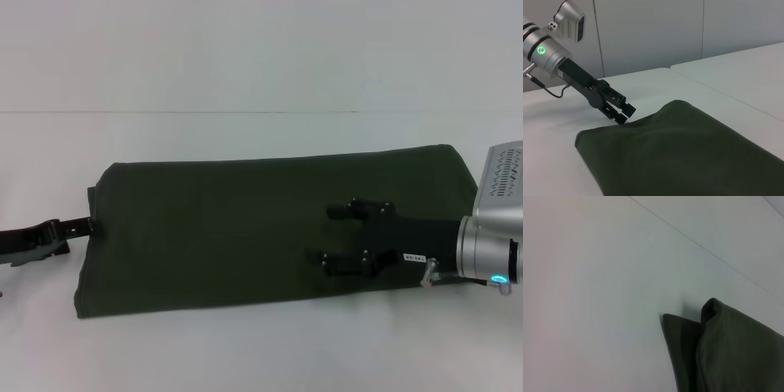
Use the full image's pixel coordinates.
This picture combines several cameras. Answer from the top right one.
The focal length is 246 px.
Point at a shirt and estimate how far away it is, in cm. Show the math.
Pixel: (686, 151)
Opposite edges: (576, 147), (761, 147)
Span in pixels = 761 - 576 = 185 px
Physical span ≈ 30.6 cm
Depth = focal length * physical span / span in pixels = 246 * 30.6 / 185 = 40.7 cm
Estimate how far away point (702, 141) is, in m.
0.415
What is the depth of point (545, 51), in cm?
47.1
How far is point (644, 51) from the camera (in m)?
0.924
